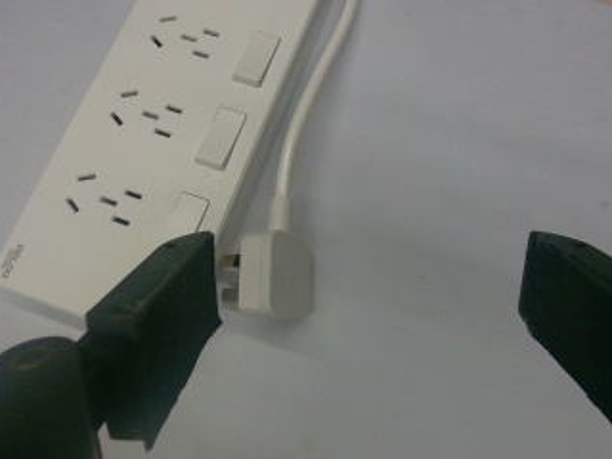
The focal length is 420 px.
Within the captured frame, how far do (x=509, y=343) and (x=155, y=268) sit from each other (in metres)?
0.17

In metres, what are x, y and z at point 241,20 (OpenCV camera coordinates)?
(-0.031, -0.103, 0.206)

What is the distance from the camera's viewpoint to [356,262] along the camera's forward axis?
200 millimetres

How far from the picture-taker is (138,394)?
0.07m

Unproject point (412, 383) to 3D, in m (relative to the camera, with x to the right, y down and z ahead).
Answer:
(0.048, 0.070, 0.186)

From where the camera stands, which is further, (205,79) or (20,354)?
(205,79)

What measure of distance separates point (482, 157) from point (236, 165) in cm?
12.4

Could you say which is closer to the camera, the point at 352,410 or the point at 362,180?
the point at 352,410

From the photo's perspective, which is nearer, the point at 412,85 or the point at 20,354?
the point at 20,354

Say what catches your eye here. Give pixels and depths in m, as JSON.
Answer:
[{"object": "white plug", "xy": [274, 278], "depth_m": 0.167}, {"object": "strip", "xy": [131, 144], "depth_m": 0.193}]

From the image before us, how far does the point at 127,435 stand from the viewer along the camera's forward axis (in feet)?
0.23

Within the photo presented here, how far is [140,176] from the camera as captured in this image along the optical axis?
0.619 feet

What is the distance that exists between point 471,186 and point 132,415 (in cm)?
18.4

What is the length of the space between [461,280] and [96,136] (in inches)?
7.19

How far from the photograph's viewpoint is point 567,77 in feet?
0.71

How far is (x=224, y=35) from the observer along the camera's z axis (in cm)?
20.4

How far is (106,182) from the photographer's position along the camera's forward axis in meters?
0.19

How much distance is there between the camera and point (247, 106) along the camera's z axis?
19.5cm
